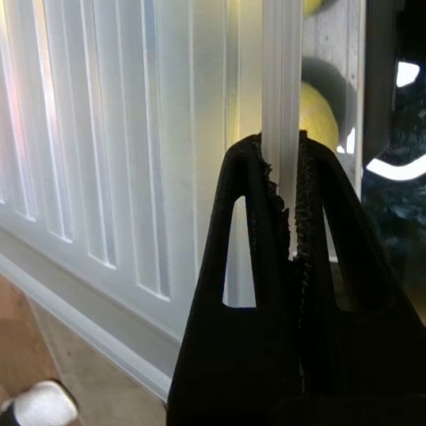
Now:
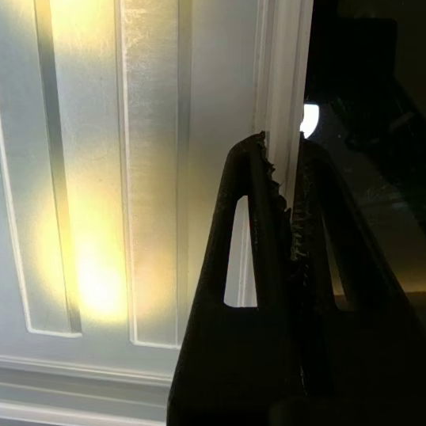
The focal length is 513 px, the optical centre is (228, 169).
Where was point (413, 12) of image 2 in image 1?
out of view
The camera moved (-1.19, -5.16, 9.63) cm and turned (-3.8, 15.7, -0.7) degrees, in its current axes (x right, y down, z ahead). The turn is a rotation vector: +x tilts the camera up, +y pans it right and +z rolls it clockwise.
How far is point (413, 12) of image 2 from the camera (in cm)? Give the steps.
Same point in image 1: out of view, so can't triangulate
Depth by eye ≈ 16.9 cm
